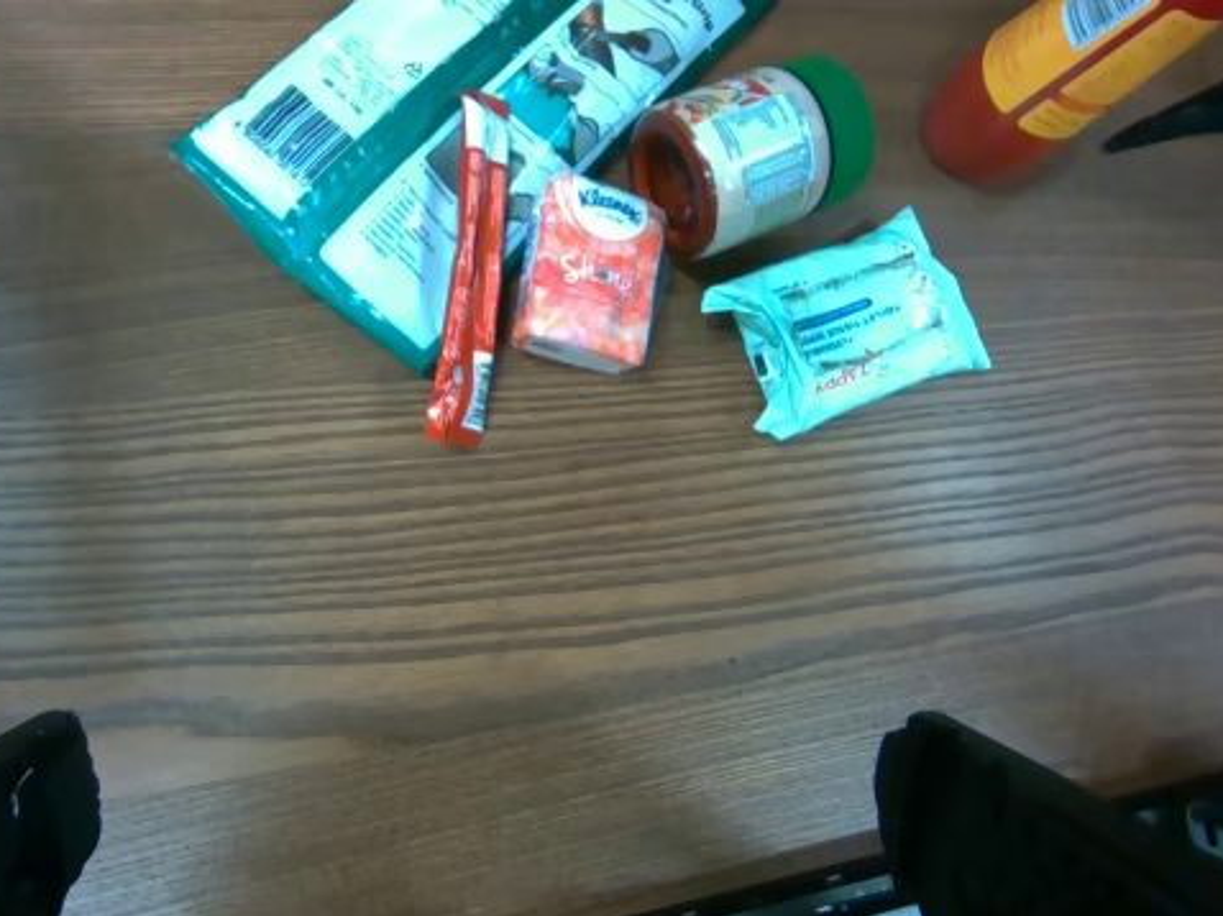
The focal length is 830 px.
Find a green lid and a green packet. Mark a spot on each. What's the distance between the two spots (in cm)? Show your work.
Green lid: pixel (830, 78), depth ≈ 34.0 cm
Green packet: pixel (323, 154), depth ≈ 34.5 cm
Offset in the image plane ≈ 21.2 cm
Depth offset = 34.5 - 34.0 = 0.5 cm
Distance = √(offset in the image plane² + depth offset²) = √(21.2² + 0.5²) = 21.2 cm
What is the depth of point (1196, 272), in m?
0.440
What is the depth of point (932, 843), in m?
0.090
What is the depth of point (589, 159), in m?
0.372
